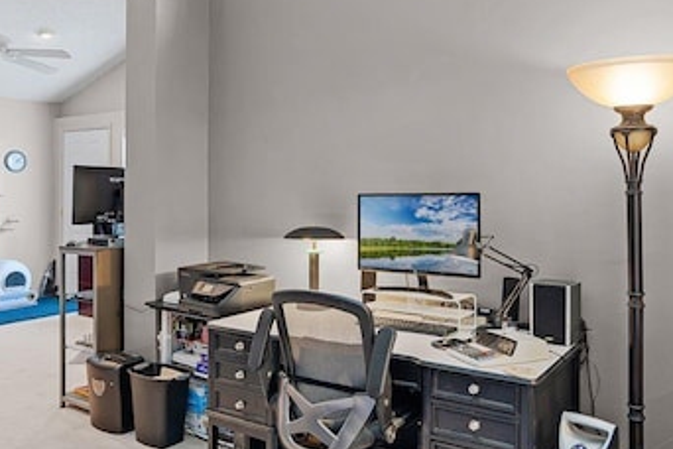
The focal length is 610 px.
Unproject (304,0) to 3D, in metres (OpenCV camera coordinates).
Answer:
(-0.18, -1.25, 3.37)

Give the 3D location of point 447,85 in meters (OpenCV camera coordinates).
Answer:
(0.53, -0.67, 2.93)

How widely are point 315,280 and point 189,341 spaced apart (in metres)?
0.85

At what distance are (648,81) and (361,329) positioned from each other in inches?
51.2

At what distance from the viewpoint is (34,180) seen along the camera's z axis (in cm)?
774

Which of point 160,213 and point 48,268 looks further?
point 48,268

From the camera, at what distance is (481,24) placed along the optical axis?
282 centimetres

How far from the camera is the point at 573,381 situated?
256 centimetres

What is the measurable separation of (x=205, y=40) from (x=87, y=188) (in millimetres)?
1366

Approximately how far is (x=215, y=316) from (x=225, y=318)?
8 centimetres

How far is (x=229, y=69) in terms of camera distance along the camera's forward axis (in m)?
3.69

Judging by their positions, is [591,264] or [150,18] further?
[150,18]

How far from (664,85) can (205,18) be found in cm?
267

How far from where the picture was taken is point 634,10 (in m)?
2.45

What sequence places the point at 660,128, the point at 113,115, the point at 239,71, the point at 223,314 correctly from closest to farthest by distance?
the point at 660,128 < the point at 223,314 < the point at 239,71 < the point at 113,115

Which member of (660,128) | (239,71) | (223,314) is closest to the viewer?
(660,128)

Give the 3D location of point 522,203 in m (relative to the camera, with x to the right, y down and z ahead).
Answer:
(0.83, -0.10, 2.75)

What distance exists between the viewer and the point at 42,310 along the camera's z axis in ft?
22.3

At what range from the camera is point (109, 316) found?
12.1ft

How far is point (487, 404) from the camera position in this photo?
2164 millimetres

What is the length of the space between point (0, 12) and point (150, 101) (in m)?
3.09

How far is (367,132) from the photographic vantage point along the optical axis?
3.19 m
